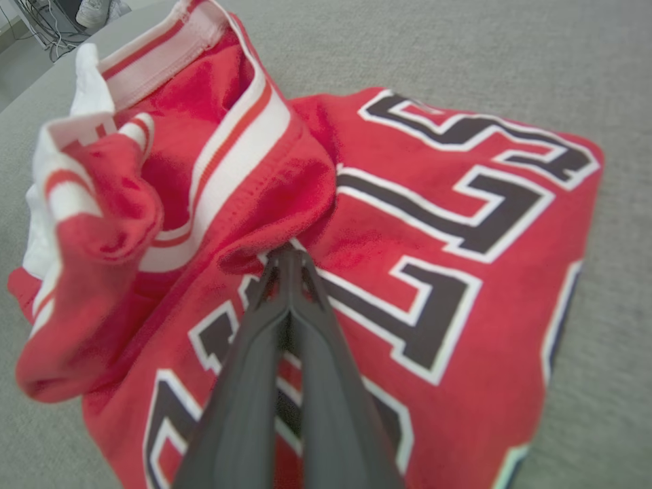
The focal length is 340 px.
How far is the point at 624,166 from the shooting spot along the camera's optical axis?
11.7 cm

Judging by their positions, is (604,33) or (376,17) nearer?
(604,33)

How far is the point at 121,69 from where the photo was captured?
0.152 metres

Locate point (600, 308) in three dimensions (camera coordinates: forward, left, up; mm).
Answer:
(96, -75, -17)

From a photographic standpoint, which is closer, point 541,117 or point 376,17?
point 541,117

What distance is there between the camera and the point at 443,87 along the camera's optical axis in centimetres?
15.5

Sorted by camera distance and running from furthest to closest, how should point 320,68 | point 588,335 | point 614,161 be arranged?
point 320,68
point 614,161
point 588,335

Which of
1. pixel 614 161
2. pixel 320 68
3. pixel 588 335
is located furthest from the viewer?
pixel 320 68

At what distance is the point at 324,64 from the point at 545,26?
0.111 meters

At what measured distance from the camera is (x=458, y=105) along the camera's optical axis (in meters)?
0.146

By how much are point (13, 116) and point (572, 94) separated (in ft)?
1.332

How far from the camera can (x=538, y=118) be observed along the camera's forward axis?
13.4 centimetres

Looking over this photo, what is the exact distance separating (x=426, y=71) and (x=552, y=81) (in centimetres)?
5.2

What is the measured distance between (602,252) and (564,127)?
0.053 m

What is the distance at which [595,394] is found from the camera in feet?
0.285

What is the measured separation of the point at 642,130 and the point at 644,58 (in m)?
0.049

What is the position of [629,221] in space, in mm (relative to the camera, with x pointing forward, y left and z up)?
(106, -92, 7)

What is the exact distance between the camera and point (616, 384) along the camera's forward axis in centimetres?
8.7

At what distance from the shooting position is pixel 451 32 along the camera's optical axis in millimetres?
181

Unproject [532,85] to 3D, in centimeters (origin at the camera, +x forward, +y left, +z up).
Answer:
(14.5, -8.6, 6.7)

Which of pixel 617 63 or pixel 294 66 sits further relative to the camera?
pixel 294 66

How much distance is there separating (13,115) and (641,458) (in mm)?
438

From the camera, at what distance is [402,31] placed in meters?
0.192
